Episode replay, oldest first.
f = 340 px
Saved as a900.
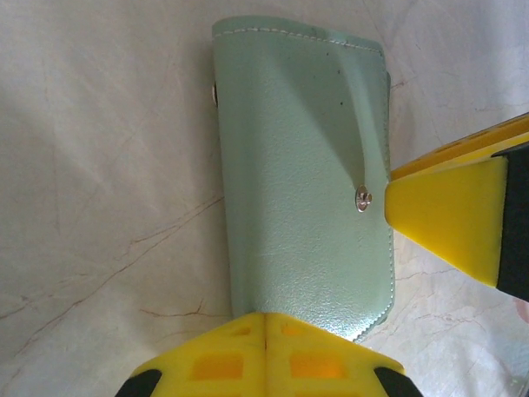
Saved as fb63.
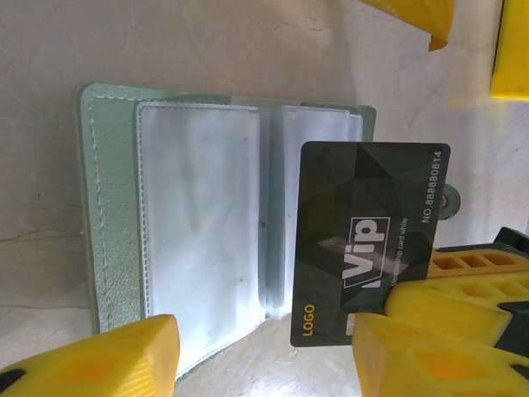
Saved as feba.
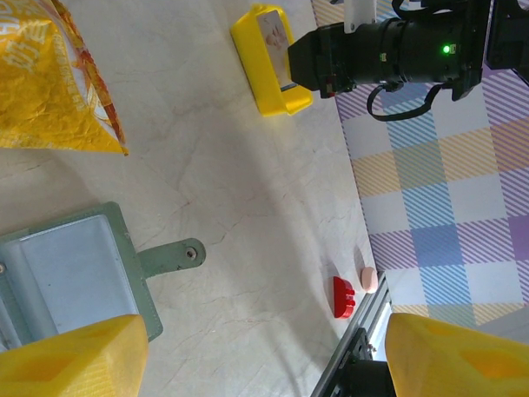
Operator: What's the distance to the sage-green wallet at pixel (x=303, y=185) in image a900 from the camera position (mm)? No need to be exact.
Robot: Roughly 95 millimeters
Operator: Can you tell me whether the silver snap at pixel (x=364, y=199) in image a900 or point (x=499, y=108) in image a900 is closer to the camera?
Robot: The silver snap at pixel (x=364, y=199) in image a900
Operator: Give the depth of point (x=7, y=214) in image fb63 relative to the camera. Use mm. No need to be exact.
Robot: Roughly 92 millimeters
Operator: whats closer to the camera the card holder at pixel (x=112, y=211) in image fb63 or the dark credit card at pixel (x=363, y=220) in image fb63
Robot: The card holder
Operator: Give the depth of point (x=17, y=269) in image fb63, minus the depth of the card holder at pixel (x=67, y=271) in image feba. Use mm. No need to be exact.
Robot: -104 millimeters
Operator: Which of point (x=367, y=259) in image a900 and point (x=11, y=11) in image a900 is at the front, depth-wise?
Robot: Point (x=11, y=11) in image a900
